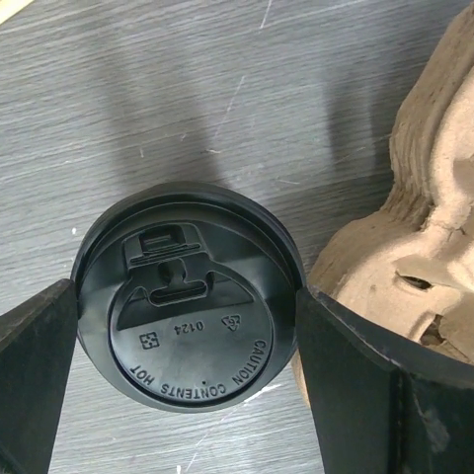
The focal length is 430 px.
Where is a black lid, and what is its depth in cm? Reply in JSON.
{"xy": [190, 276], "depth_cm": 14.4}
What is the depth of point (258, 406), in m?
0.299
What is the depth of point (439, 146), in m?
0.163
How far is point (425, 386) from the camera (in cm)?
6.6
